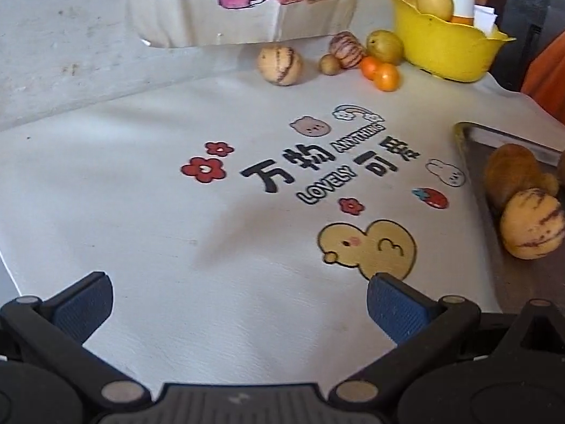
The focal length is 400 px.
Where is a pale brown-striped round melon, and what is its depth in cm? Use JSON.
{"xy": [344, 47], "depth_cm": 48.8}
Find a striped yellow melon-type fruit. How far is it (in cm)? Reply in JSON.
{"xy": [533, 224], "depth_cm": 21.6}
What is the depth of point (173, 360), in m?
0.16
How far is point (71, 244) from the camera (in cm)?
20.8
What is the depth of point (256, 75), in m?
0.44
